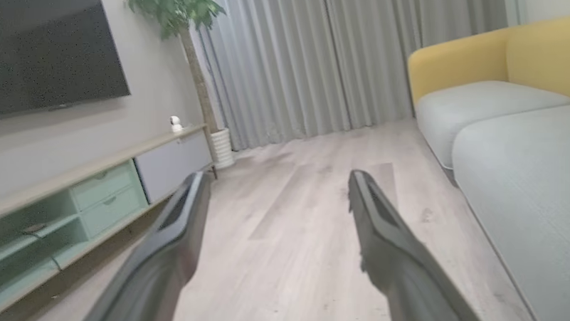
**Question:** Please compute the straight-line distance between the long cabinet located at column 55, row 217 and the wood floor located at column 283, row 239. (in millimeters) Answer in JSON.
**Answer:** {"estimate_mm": 1164}

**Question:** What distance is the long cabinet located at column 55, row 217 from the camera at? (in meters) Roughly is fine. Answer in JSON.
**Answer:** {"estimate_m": 1.73}

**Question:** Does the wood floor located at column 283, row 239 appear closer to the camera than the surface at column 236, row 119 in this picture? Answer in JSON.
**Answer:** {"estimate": true}

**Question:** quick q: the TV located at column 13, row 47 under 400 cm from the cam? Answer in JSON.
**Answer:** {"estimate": true}

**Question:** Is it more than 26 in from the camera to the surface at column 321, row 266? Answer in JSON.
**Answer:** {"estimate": true}

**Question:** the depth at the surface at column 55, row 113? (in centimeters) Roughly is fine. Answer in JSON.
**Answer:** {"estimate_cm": 205}

